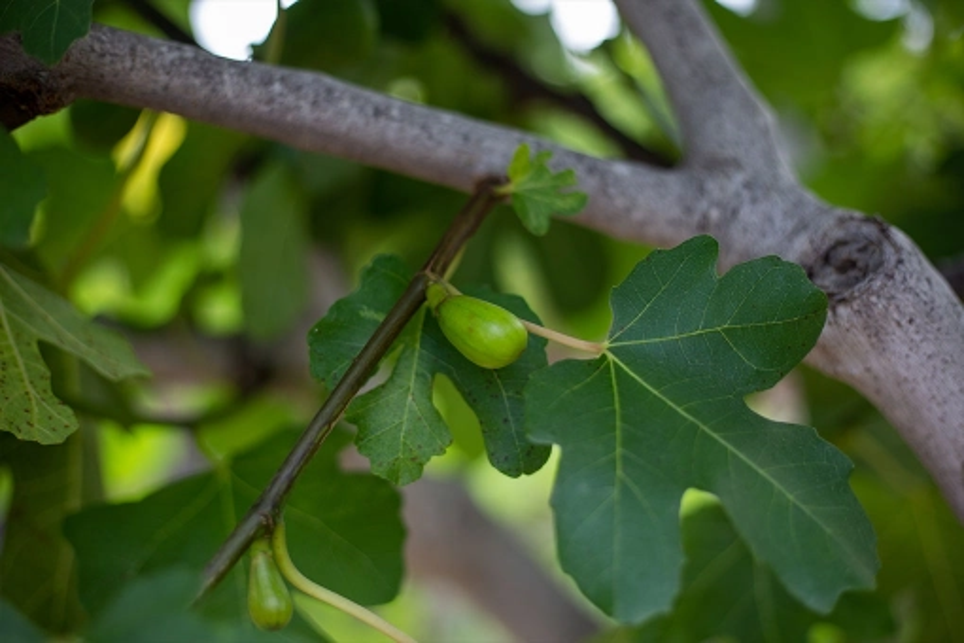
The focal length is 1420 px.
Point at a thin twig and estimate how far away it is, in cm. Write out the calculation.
Pixel: (350, 386)
Edges: (199, 598), (494, 178)
Size in pixels = sqrt((494 - 199)**2 + (598 - 178)**2) = 513 px
Physical size ~ 16.2 cm
Depth = focal length * physical size / size in pixels = 1420 * 16.2 / 513 = 44.8 cm
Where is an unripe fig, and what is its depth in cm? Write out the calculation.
Pixel: (479, 328)
Edges: (426, 294), (520, 354)
Size in pixels = sqrt((520 - 426)**2 + (354 - 294)**2) = 112 px
Physical size ~ 3.6 cm
Depth = focal length * physical size / size in pixels = 1420 * 3.6 / 112 = 45.6 cm
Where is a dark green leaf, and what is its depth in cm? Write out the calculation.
Pixel: (696, 437)
Edges: (670, 252), (670, 604)
Size in pixels = 604 - 252 = 352 px
Physical size ~ 11.0 cm
Depth = focal length * physical size / size in pixels = 1420 * 11.0 / 352 = 44.4 cm
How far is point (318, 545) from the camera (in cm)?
53.6
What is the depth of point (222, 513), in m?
0.567
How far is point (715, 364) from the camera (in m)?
0.462
